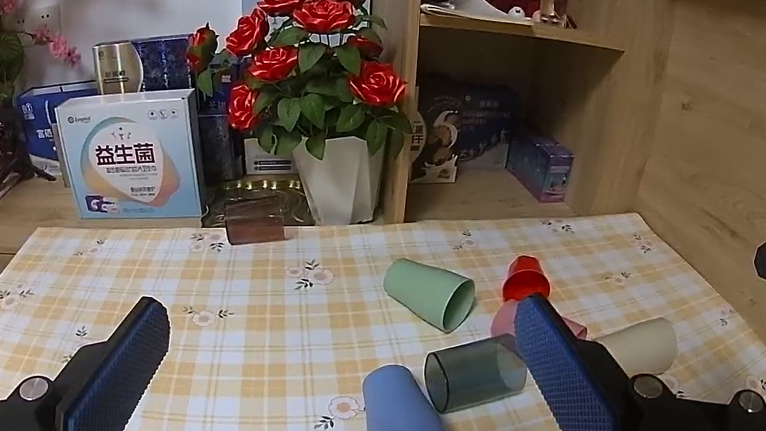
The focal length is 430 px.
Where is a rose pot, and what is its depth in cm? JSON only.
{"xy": [340, 177], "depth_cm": 69.7}
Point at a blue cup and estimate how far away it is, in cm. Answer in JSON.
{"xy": [406, 423], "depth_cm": 30.9}
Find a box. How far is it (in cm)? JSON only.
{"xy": [132, 158], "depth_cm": 72.1}
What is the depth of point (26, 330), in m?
0.43
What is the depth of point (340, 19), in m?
0.52
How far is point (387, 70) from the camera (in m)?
0.59
